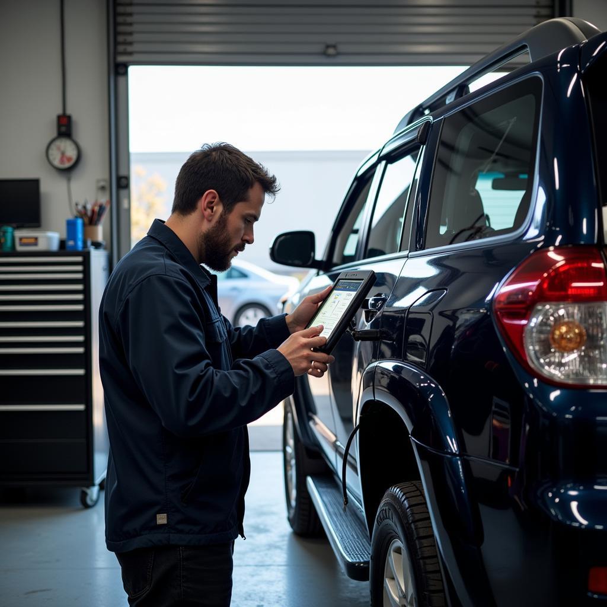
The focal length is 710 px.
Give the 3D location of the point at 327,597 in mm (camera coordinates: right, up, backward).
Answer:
(95, -1162, -2799)

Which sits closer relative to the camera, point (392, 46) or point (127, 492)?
point (127, 492)

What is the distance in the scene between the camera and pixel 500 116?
1.48 meters

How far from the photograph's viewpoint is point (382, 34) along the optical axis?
16.8ft

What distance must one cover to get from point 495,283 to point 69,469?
142 inches

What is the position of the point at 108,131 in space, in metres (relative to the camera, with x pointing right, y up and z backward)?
(-1.37, 1.21, -4.99)

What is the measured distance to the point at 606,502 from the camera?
1.04 metres

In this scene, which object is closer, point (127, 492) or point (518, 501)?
point (518, 501)

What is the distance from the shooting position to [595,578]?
3.39 feet

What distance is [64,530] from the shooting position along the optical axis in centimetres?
373

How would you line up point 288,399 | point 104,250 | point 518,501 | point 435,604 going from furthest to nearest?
point 104,250
point 288,399
point 435,604
point 518,501

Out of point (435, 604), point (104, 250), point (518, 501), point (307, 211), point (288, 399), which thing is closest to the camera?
point (518, 501)

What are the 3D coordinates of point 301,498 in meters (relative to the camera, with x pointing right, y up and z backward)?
(-0.01, -0.90, -3.28)

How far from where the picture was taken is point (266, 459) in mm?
5234

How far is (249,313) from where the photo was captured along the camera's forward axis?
927 cm

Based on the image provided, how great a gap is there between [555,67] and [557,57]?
0.03m

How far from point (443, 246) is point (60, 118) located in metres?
4.10

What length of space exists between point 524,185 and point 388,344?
0.46m

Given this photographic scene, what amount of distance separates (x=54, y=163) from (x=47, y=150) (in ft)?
0.35

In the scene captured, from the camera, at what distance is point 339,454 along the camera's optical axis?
2.32 meters

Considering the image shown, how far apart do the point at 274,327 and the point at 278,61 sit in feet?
11.9

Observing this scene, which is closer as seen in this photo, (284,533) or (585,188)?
(585,188)

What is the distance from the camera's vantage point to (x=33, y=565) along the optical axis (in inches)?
127
